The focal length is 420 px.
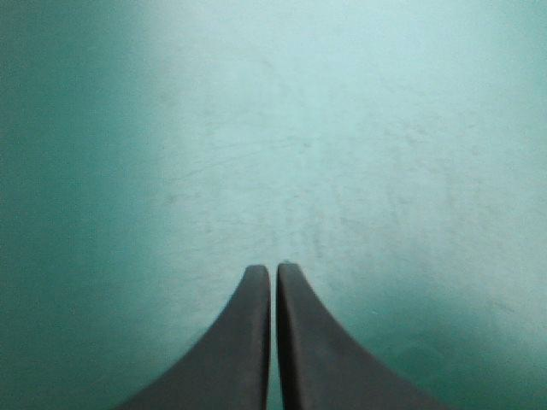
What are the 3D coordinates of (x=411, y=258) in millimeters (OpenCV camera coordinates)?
(105, 56, 315)

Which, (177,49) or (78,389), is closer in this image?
(78,389)

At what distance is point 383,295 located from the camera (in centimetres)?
29.9

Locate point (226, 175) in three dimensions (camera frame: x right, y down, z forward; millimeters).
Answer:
(-33, -6, 315)

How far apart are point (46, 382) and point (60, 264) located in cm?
6.7

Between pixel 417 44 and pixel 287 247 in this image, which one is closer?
pixel 287 247

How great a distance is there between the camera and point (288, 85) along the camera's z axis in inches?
14.29

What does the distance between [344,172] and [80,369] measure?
8.81 inches

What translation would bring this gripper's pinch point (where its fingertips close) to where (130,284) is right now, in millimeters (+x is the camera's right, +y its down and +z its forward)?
(-90, 32, 150)

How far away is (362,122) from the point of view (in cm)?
36.1

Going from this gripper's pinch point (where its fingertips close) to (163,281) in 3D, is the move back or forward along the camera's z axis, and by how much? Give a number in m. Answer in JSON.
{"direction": "forward", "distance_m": 0.154}

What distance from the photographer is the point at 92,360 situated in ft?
0.813

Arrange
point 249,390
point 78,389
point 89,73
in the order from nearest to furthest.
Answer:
point 249,390 < point 78,389 < point 89,73

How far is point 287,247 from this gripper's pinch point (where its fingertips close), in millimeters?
181

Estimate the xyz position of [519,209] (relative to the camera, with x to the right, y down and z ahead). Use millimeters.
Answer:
(206, 22, 353)

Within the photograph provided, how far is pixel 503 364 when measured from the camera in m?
0.295

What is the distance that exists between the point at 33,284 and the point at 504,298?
1.060ft

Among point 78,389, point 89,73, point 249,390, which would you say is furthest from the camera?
point 89,73

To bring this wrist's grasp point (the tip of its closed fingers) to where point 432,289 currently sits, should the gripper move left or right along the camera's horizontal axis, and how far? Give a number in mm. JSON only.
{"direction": "right", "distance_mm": 116}

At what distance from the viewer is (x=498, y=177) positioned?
36.4 centimetres

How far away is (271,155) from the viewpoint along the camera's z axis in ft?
1.083

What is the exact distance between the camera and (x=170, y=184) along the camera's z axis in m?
0.304

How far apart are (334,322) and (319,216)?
0.758ft

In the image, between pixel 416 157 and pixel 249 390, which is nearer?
pixel 249 390

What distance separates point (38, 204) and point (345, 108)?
0.806 feet

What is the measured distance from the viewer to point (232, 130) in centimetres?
33.3

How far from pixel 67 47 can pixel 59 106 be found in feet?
0.185
